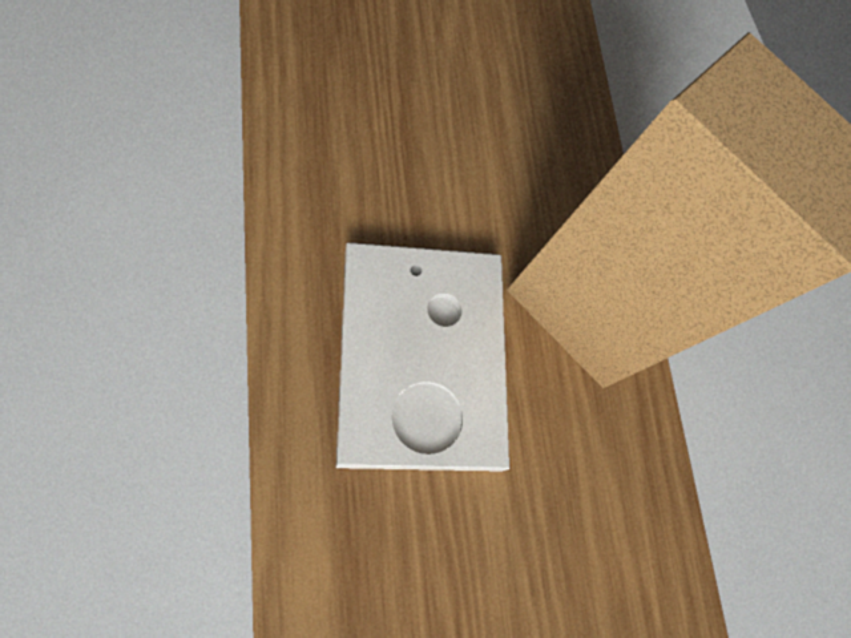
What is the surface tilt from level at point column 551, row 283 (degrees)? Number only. 90
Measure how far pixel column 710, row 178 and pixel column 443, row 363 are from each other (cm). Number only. 15.1
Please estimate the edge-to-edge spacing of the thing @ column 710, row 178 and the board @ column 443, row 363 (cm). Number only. 0.6
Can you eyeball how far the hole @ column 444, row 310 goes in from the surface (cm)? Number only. 0.6
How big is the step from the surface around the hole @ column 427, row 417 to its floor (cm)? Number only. 0.3
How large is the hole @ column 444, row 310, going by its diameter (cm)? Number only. 1.7
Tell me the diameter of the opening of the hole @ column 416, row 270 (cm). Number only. 0.6
